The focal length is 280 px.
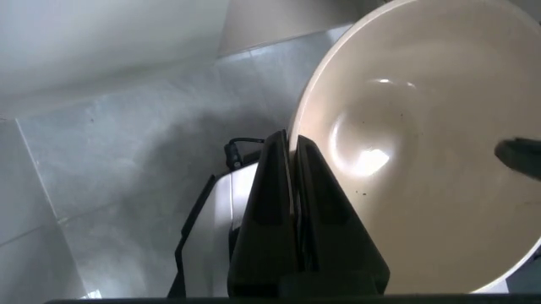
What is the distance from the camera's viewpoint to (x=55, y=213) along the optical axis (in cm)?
58.2

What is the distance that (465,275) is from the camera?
136 mm

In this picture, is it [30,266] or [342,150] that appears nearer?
[342,150]

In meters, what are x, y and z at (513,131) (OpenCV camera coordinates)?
(0.127, -0.013, 0.141)

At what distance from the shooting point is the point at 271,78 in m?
0.70

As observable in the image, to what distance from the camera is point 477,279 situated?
0.13 metres

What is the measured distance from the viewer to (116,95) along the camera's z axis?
1.934 feet

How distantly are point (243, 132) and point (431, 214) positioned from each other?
567 millimetres

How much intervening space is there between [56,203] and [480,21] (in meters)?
0.74

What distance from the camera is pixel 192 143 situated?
2.162 feet

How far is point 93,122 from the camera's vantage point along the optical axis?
58.4 centimetres

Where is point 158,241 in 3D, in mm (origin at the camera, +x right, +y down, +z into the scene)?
(-274, 210, 666)

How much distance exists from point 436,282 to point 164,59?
0.47 metres

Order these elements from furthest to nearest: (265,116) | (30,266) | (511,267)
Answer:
(265,116) → (30,266) → (511,267)

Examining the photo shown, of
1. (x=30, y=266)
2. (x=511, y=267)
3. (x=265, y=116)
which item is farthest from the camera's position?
(x=265, y=116)

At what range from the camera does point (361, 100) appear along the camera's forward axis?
16.1cm

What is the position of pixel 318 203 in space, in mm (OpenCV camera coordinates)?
(15, 14, 83)

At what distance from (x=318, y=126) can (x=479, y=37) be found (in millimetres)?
86

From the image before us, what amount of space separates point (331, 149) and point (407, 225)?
0.210ft

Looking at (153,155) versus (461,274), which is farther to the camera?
(153,155)

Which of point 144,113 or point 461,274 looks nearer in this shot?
point 461,274

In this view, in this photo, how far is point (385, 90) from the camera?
160mm

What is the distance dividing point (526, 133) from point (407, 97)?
5.9 cm
